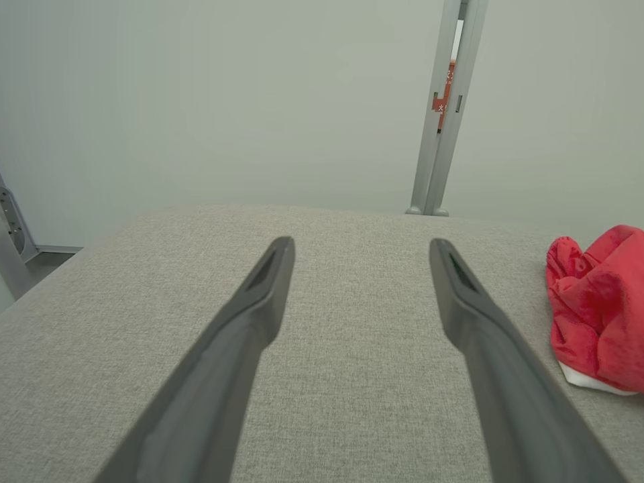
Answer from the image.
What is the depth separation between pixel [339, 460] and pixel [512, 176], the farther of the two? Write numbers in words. Fifty-three centimetres.
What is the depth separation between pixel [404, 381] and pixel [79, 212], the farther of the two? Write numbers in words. Sixty-two centimetres.
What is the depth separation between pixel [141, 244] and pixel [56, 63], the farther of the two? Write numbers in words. Twenty-eight centimetres.
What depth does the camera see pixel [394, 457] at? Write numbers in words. Nineteen centimetres.
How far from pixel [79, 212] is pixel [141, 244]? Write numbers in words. Sixty-one centimetres.
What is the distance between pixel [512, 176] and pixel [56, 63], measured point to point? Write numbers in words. One hundred centimetres.
